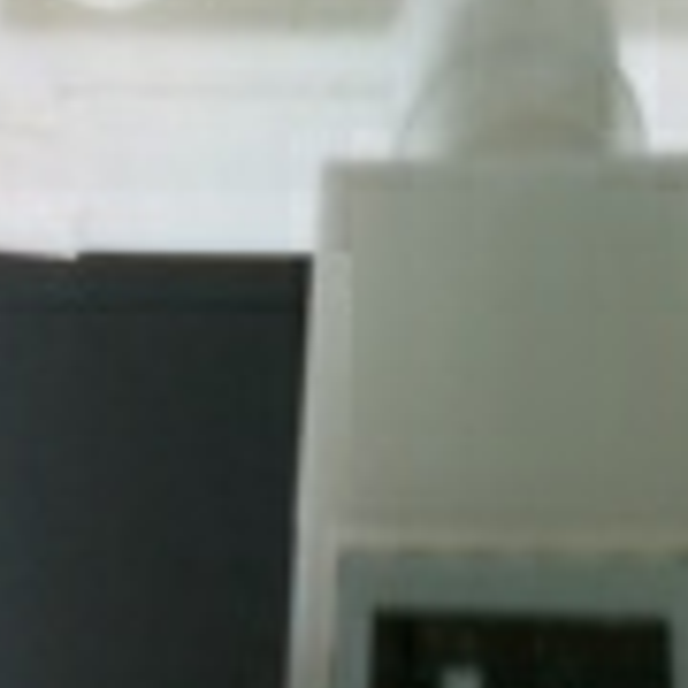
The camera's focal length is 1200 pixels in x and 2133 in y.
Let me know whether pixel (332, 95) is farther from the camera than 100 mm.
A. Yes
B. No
A. Yes
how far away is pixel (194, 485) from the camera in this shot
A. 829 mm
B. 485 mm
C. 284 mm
C. 284 mm
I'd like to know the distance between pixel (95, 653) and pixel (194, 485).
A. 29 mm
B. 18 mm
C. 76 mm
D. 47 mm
D. 47 mm
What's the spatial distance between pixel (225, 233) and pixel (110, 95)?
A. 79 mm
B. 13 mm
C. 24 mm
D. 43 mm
C. 24 mm
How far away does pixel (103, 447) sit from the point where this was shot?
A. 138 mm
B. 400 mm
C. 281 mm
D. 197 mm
C. 281 mm
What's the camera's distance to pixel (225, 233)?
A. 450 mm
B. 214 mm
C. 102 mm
B. 214 mm
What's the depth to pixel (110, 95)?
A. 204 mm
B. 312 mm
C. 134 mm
A. 204 mm
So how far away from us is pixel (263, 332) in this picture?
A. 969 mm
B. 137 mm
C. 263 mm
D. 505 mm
C. 263 mm
